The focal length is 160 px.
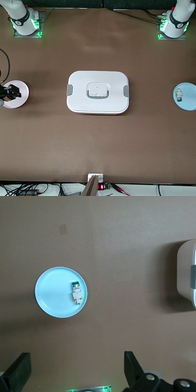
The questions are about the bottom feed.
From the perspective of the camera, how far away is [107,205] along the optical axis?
1.692ft

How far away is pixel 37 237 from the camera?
0.522 m

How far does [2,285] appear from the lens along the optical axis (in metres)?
0.549

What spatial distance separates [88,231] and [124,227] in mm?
119

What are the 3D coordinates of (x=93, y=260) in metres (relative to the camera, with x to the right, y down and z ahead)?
(-0.016, -0.117, 0.551)

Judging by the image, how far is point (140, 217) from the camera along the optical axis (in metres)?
0.530

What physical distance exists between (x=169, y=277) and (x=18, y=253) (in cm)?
53.9

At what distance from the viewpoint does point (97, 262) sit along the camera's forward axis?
0.553m

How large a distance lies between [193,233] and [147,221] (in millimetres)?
165

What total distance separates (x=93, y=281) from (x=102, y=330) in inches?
7.64

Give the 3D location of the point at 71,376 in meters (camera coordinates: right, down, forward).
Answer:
(-0.110, 0.346, 0.649)

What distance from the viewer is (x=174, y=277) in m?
0.583

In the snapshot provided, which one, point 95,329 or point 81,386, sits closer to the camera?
point 95,329

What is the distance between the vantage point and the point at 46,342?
0.608 metres

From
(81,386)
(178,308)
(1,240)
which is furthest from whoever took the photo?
(81,386)

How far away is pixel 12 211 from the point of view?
49.9 centimetres

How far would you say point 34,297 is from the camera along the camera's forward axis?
1.855ft

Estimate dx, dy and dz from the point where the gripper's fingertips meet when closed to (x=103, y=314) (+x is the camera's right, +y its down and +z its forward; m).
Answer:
(0.039, 0.012, 0.434)

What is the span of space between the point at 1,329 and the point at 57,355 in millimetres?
240

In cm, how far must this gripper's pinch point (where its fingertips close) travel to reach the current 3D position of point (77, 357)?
50.9

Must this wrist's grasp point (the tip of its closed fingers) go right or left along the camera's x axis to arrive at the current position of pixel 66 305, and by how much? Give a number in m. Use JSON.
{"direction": "left", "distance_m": 0.095}

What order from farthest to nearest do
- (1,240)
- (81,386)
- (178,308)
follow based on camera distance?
(81,386) → (178,308) → (1,240)

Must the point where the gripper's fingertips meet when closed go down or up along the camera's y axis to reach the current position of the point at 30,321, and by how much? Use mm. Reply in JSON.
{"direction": "down", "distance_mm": 39}

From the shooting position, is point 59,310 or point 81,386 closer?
point 59,310

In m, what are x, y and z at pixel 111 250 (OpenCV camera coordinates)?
(0.043, -0.149, 0.547)

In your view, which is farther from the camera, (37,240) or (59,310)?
(59,310)

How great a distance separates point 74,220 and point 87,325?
1.228 ft
